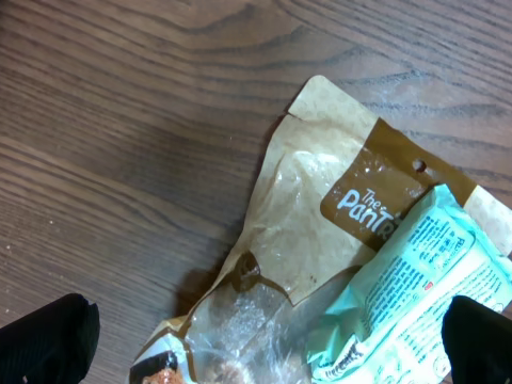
<question>State whether the brown snack pouch at [348, 174] appears left or right of the gripper. Reply in plain English.</question>
<answer>In the photo, the brown snack pouch at [348, 174] is found to the right of the gripper.</answer>
<question>How far off is the teal packet at [374, 342] from whoever took this picture? Reply in plain English.</question>
<answer>From where the picture was taken, the teal packet at [374, 342] is about 17.1 centimeters away.</answer>
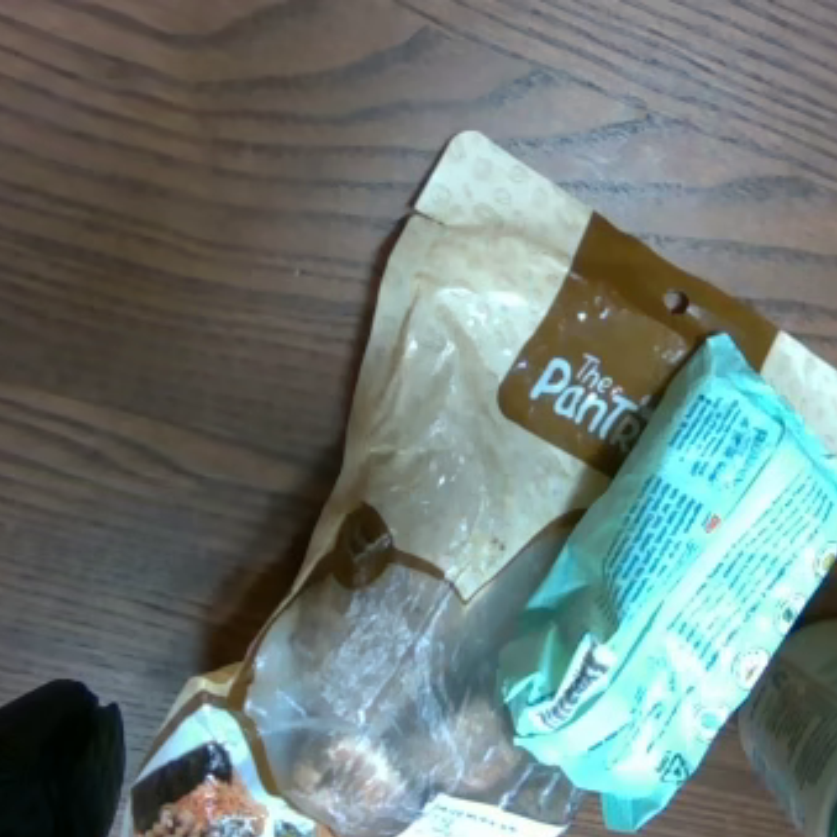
<question>State whether the teal packet at [667, 603] appears left or right of the gripper. Reply in plain English.</question>
<answer>In the photo, the teal packet at [667, 603] is found to the right of the gripper.</answer>
<question>How far off is the teal packet at [667, 603] from whoever took this picture? Reply in plain English.</question>
<answer>From where the picture was taken, the teal packet at [667, 603] is about 21.4 centimeters away.</answer>
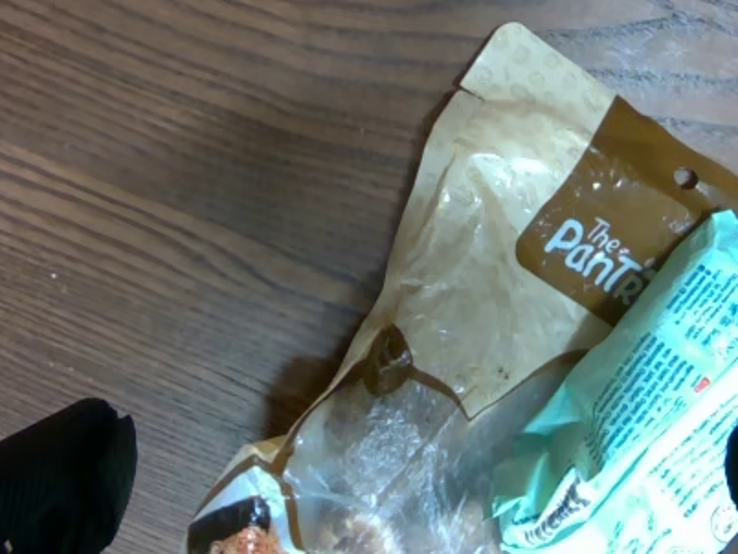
<question>State whether the teal packet at [610, 479] appears left or right of the gripper. Reply in plain English.</question>
<answer>In the photo, the teal packet at [610, 479] is found to the right of the gripper.</answer>
<question>How far off is the teal packet at [610, 479] from whoever took this picture? Reply in plain English.</question>
<answer>From where the picture was taken, the teal packet at [610, 479] is about 17.2 centimeters away.</answer>
